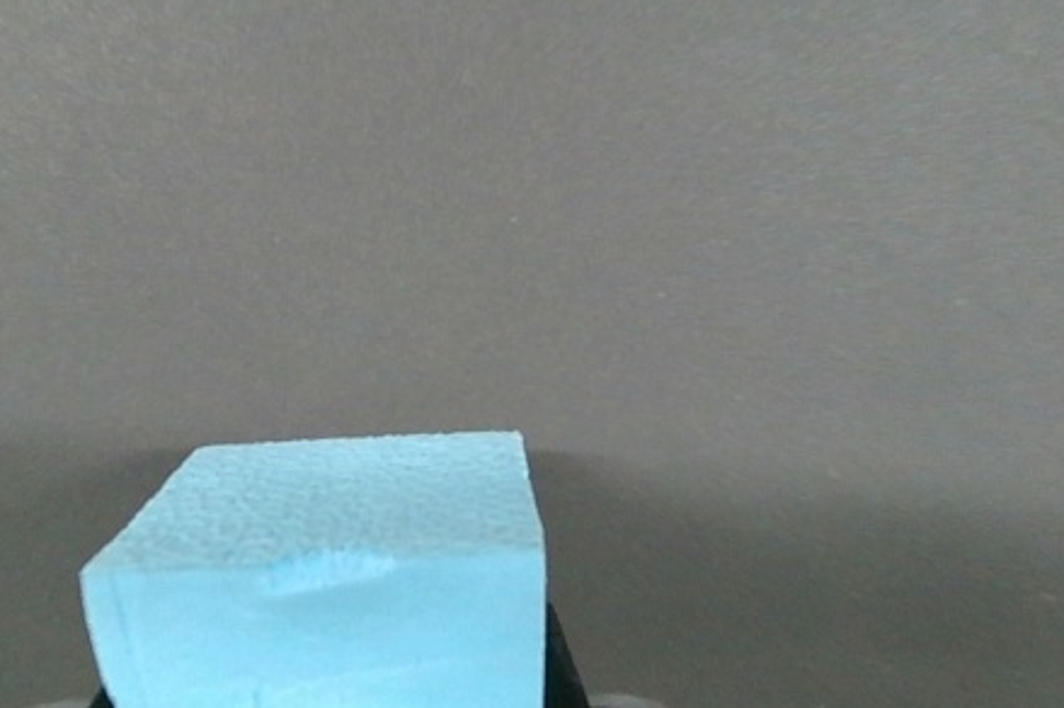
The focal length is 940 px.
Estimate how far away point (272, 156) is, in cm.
18.9
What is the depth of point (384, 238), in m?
0.190
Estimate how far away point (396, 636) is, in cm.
11.8
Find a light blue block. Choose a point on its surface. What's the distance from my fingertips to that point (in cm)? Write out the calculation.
Where the fingertips would meet: at (358, 690), depth: about 16.4 cm
Light blue block: at (316, 617), depth: about 11.7 cm
Forward = object depth - fingertip depth = 11.7 - 16.4 = -4.7 cm
Right of the fingertips: about -0.2 cm
Down from the fingertips: about -2.7 cm
Straight-line distance = sqrt(forward^2 + right^2 + down^2) = sqrt((-4.7)^2 + (-0.2)^2 + (-2.7)^2) = 5.4 cm
